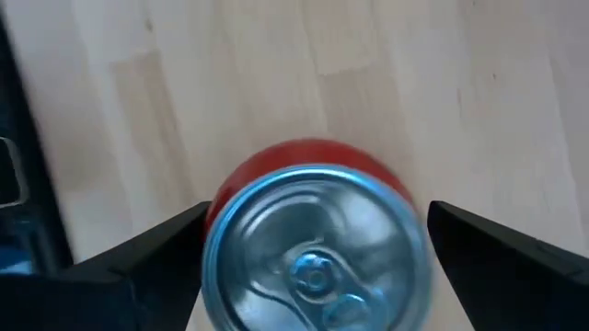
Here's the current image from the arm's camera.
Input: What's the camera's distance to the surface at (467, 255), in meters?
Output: 0.087 meters
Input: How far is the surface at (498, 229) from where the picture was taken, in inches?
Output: 3.2 inches
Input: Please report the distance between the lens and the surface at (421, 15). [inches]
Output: 7.2 inches
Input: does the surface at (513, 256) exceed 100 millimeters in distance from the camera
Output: No
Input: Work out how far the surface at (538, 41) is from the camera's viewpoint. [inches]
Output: 7.1 inches
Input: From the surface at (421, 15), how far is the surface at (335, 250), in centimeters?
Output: 16.3 centimeters
